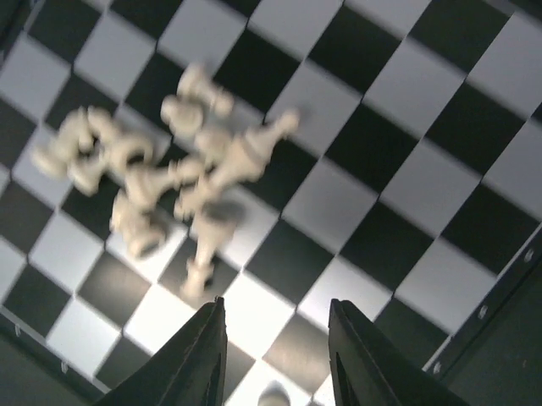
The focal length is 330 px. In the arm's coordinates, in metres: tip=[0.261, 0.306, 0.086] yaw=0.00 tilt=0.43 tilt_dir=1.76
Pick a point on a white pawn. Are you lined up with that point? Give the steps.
White pawn: at (195, 85)
Where the gripper would land: (287, 270)
Offset right in the image ≈ -0.039 m
Offset up in the image ≈ 0.083 m
Image right, in the arm's axes = (cos(yaw), sin(yaw)) = (cos(0.00), sin(0.00)) = (1.000, 0.000)
Image up, in the arm's axes = (-sin(yaw), cos(yaw)) = (0.000, 1.000)
Move = offset right · image right + offset up · image up = -0.039 · (1.000, 0.000) + 0.083 · (0.000, 1.000) = (-0.039, 0.083) m
New position = tip + move = (0.261, 0.306) + (-0.039, 0.083) = (0.222, 0.389) m
Distance to move = √((-0.039)² + 0.083²) = 0.092 m
Lined up (within 0.02 m)? 0.092 ≥ 0.02, so no
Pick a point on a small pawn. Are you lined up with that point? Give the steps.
Small pawn: at (181, 114)
Where the gripper would land: (287, 270)
Offset right in the image ≈ -0.044 m
Offset up in the image ≈ 0.070 m
Image right, in the arm's axes = (cos(yaw), sin(yaw)) = (cos(0.00), sin(0.00)) = (1.000, 0.000)
Image up, in the arm's axes = (-sin(yaw), cos(yaw)) = (0.000, 1.000)
Move = offset right · image right + offset up · image up = -0.044 · (1.000, 0.000) + 0.070 · (0.000, 1.000) = (-0.044, 0.070) m
New position = tip + move = (0.261, 0.306) + (-0.044, 0.070) = (0.217, 0.376) m
Distance to move = √((-0.044)² + 0.070²) = 0.083 m
Lined up (within 0.02 m)? 0.083 ≥ 0.02, so no
